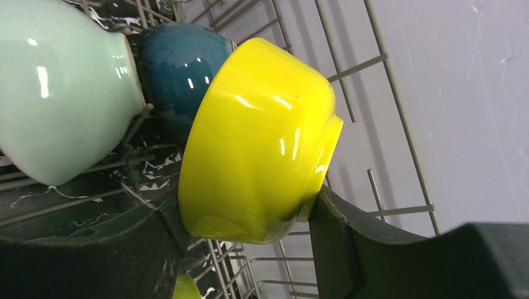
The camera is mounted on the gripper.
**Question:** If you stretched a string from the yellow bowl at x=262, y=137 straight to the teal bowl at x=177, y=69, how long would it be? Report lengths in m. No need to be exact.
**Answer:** They're about 0.14 m apart.

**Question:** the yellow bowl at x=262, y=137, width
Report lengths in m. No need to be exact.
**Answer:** I'd put it at 0.06 m.

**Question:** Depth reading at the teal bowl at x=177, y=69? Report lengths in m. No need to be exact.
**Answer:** 0.22 m.

